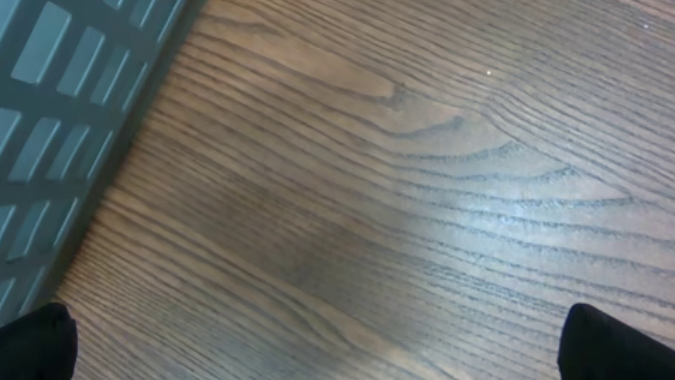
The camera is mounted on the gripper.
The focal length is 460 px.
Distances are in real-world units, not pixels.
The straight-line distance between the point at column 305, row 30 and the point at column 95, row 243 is 171 mm.
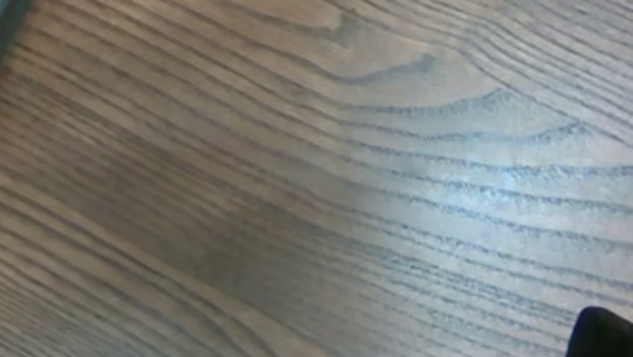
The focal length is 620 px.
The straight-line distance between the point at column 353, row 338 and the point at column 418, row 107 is 94 mm.
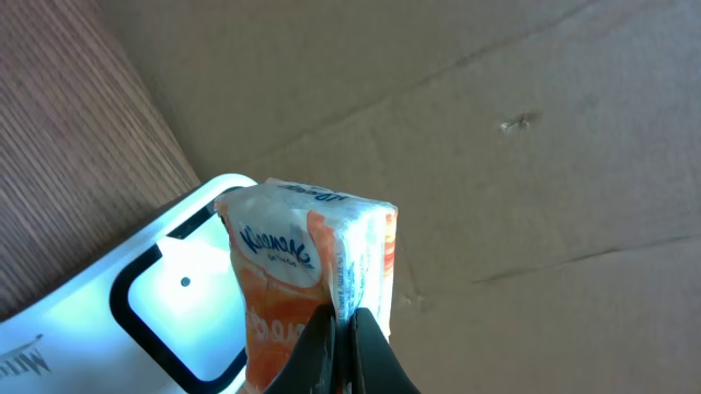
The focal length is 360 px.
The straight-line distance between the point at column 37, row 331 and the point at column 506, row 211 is 240 mm.
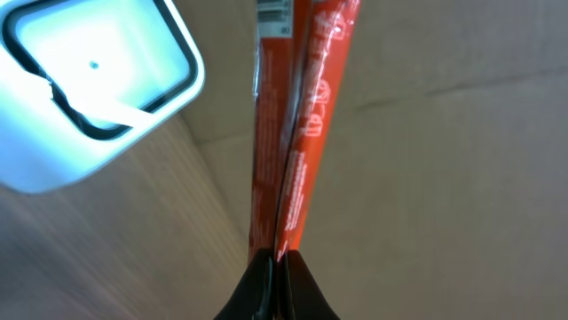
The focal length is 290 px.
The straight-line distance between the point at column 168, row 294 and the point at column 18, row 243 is 121 mm.
